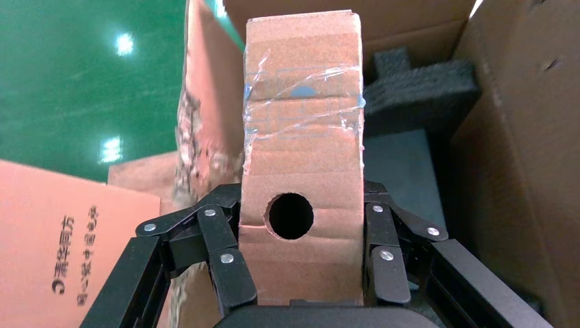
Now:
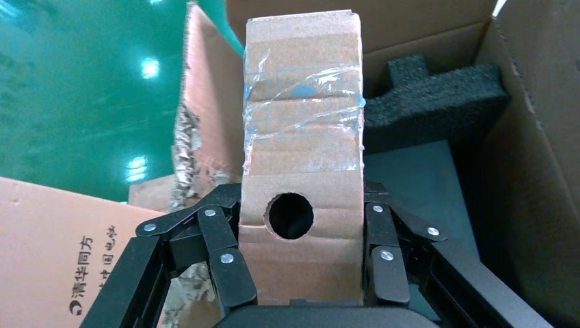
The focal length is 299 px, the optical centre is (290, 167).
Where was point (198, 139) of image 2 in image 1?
[199, 122]
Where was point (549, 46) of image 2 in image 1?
[516, 48]
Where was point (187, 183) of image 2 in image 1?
[190, 163]
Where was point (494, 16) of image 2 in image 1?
[470, 16]
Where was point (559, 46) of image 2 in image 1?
[524, 48]
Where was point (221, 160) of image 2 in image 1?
[218, 141]
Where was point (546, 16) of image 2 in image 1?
[514, 21]
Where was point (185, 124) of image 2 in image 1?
[187, 107]
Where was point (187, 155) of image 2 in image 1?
[189, 135]
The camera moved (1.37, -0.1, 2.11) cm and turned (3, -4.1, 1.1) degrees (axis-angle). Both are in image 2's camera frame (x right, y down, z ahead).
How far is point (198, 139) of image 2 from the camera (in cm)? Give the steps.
Match in image 1: (199, 122)
Lens distortion: small
With the camera's turn undone = (199, 122) rotated by (-3, 4.1, -1.1) degrees = (222, 140)
Disparity in x = 222 - 198 = 24 px
Pixels from centre = 222 - 290 = -68 px
Depth = (focal length * move right - pixels from centre * move ahead) / disparity = (299 * 1.37 - (-68) * 2.11) / 24 = (409.63 - (-143.48)) / 24 = 553.11 / 24 = 23.0 cm
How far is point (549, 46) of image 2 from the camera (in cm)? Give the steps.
Match in image 1: (516, 48)
Lens distortion: small
With the camera's turn undone = (516, 48) rotated by (-3, 4.1, -1.1) degrees = (544, 55)
Disparity in y = 55 - 46 = 9 px, too small to triangulate
Estimated depth ~ 25.3 cm
